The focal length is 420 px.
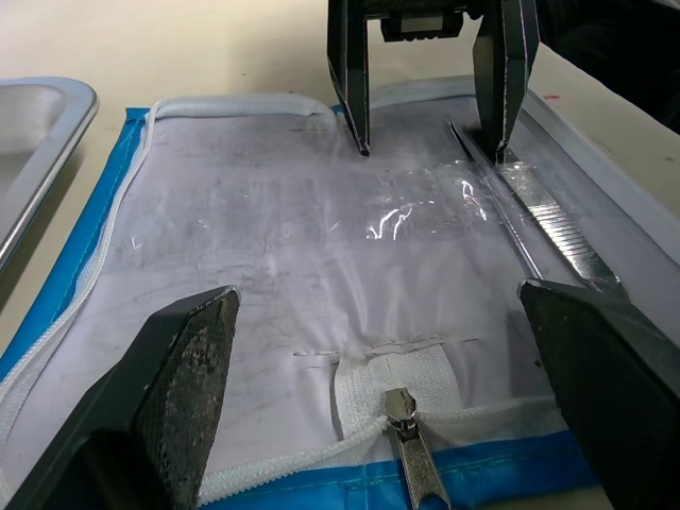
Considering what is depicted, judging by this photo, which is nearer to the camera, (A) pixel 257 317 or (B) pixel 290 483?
(B) pixel 290 483

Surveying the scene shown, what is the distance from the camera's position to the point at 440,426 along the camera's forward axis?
8.8 cm

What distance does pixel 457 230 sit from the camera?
0.423 feet

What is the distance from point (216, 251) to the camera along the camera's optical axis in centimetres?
12.9

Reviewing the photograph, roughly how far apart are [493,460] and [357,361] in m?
0.036

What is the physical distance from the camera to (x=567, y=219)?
0.132m

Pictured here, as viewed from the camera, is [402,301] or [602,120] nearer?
[402,301]

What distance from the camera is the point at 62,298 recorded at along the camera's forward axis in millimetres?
114

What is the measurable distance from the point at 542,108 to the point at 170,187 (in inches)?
6.09

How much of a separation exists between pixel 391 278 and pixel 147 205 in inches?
3.57

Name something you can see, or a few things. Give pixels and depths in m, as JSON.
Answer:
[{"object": "flat metal handle", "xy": [553, 225], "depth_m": 0.130}]

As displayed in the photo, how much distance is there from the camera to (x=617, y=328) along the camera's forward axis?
0.068m

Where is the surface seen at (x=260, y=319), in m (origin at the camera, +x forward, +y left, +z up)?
(0.111, 0.022, -0.018)

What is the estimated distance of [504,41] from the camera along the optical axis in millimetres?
140

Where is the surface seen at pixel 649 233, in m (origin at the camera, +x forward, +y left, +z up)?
(0.125, -0.093, 0.006)

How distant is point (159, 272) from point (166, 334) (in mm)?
60

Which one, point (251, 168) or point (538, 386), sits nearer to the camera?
point (538, 386)

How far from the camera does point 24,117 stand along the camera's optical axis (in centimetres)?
18.5
